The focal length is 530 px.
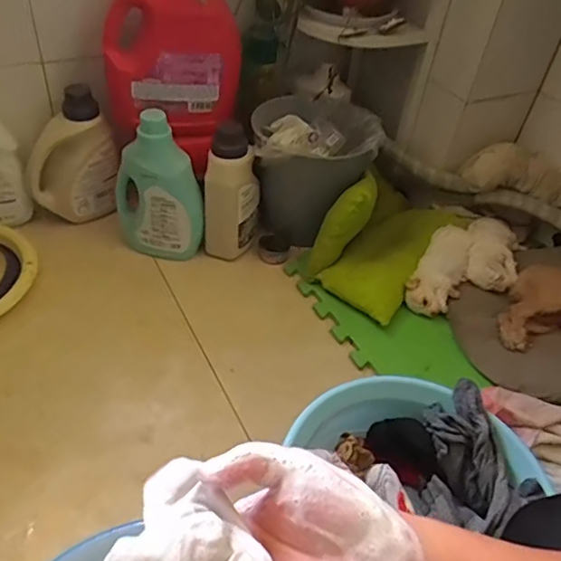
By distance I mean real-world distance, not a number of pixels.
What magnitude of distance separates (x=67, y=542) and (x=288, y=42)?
102.1 centimetres

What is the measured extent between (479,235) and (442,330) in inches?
9.31

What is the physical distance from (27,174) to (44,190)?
44 mm

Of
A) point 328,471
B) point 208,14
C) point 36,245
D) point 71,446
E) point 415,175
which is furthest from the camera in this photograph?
point 415,175

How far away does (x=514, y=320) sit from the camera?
1.01 meters

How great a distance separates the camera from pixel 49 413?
32.09 inches

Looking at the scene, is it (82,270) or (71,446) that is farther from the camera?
(82,270)

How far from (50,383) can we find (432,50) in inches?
38.07

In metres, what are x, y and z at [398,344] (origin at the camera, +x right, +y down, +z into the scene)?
(0.219, 0.118, 0.988)

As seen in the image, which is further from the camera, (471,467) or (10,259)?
(10,259)

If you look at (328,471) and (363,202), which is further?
(363,202)

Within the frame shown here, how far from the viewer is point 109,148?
1104mm

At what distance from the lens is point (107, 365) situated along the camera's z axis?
2.855 feet

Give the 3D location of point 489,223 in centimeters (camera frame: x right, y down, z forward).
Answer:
(45.1, -12.4, 114.7)

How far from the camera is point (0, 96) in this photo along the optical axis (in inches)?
40.55

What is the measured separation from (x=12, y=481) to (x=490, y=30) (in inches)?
46.48

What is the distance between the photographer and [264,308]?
1.04 m

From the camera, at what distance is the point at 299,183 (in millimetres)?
1043

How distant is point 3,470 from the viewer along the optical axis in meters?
0.75

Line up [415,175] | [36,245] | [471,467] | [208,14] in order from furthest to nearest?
[415,175] → [36,245] → [208,14] → [471,467]

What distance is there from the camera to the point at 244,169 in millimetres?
999

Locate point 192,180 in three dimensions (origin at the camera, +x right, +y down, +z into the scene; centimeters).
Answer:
(-16.8, -19.1, 101.8)

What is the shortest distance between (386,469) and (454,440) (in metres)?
0.10
